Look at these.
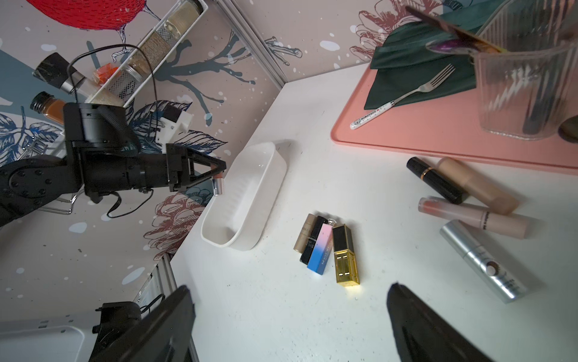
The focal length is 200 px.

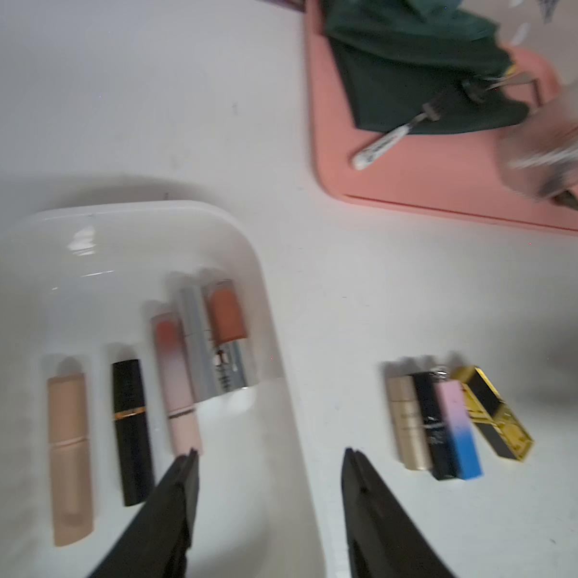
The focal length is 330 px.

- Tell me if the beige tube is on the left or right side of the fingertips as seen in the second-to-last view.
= right
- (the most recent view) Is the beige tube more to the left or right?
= left
